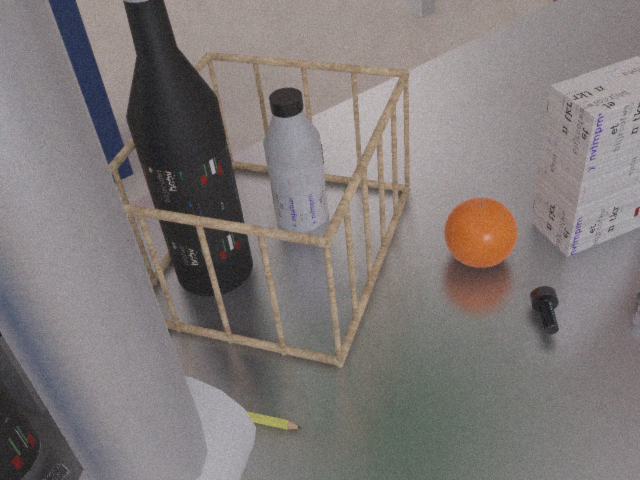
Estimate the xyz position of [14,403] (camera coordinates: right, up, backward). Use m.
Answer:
(-0.230, -0.123, -0.546)

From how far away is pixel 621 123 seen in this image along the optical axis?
0.600 metres

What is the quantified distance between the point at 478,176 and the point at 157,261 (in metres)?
0.369

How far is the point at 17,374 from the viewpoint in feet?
1.884

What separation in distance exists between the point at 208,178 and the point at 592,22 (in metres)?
0.674

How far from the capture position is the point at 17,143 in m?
0.216

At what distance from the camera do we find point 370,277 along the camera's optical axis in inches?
26.45

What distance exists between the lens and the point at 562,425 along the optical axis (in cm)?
55.8

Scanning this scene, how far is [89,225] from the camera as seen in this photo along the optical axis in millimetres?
250

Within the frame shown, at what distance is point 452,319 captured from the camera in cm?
64.5

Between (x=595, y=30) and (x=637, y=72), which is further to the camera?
(x=595, y=30)

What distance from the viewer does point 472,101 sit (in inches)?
35.29

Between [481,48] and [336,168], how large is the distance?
31.8 cm

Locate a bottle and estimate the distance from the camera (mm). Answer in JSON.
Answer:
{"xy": [295, 165], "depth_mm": 670}

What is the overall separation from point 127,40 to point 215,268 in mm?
2566

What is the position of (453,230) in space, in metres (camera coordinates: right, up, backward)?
(0.122, 0.009, -0.662)

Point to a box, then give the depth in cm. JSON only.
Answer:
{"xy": [590, 159], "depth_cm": 61.2}

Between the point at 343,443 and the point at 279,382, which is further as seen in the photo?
the point at 279,382

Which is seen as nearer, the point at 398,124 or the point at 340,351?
the point at 340,351
